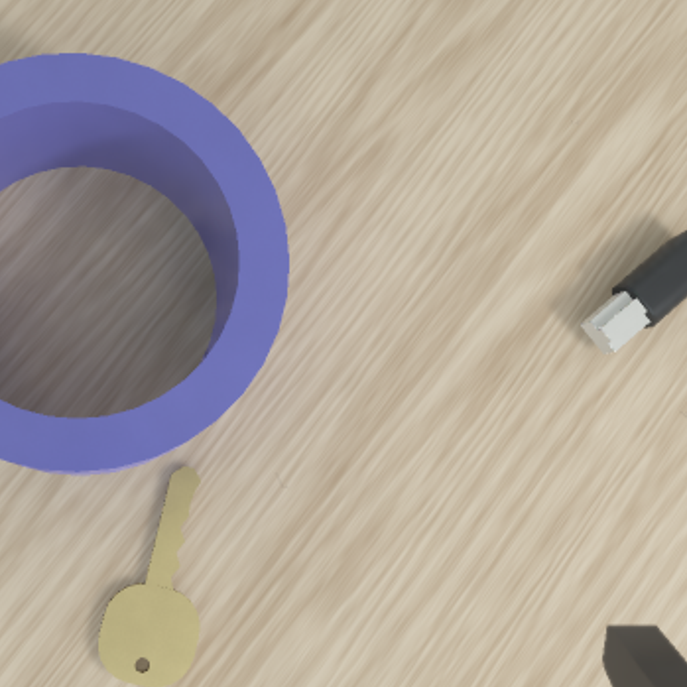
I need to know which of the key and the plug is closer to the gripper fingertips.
key
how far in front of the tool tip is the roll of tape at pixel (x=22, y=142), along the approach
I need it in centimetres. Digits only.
17.8
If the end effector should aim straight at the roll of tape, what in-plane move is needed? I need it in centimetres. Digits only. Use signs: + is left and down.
5.8, -2.2
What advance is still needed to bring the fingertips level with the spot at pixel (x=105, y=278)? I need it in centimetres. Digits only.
19.0
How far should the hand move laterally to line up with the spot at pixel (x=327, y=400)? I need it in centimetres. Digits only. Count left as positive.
-2.3
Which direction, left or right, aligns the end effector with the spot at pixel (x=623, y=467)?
right
